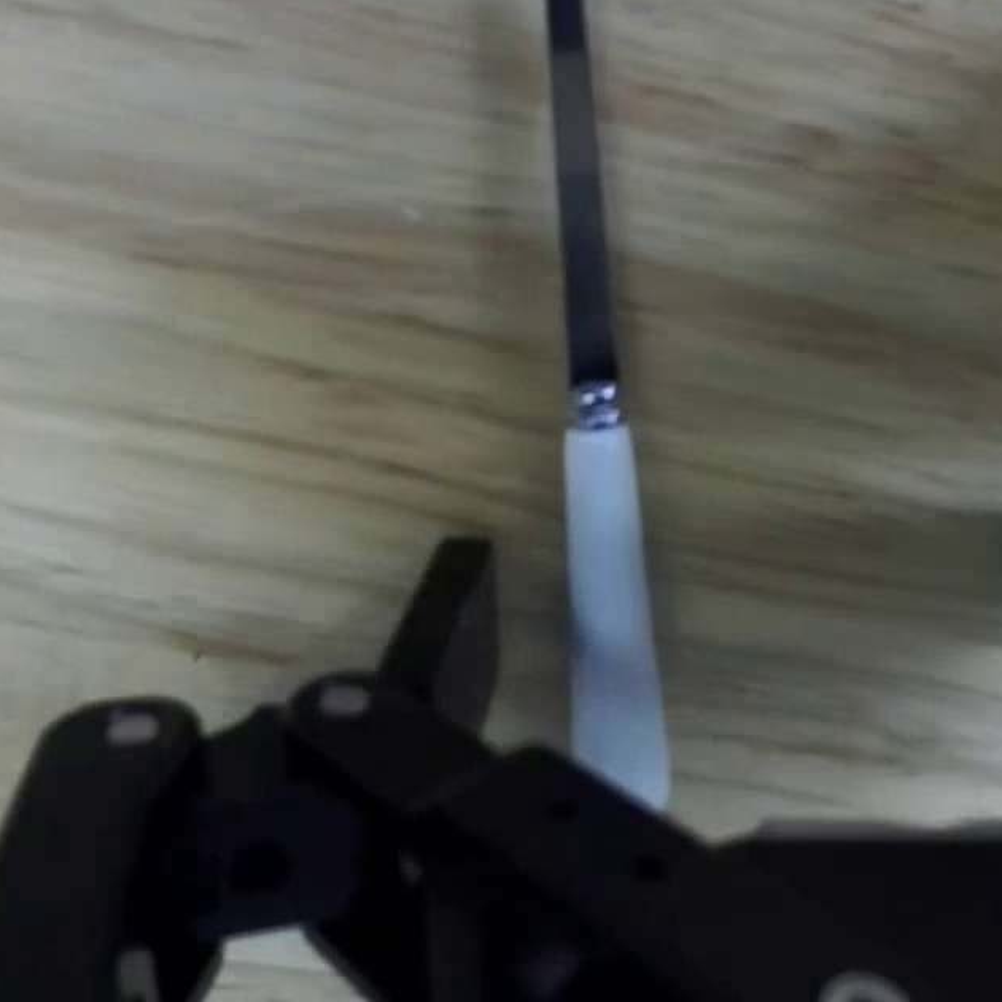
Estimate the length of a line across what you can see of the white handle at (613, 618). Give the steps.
Actual span ≈ 1.0 cm
Endpoints: (573, 622), (649, 615)
Apparent span = √((649 - 573)² + (622 - 615)²) = 76 px
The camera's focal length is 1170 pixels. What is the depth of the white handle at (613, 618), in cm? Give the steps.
Distance = focal length × actual span / apparent span = 1170 × 1.0 / 76 = 15.4 cm
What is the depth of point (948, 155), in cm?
14.3
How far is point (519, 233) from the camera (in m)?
0.140
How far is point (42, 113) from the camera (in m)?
0.130
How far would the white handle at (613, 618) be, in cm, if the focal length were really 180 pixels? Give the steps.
Distance = focal length × actual span / apparent span = 180 × 1.0 / 76 = 2.4 cm
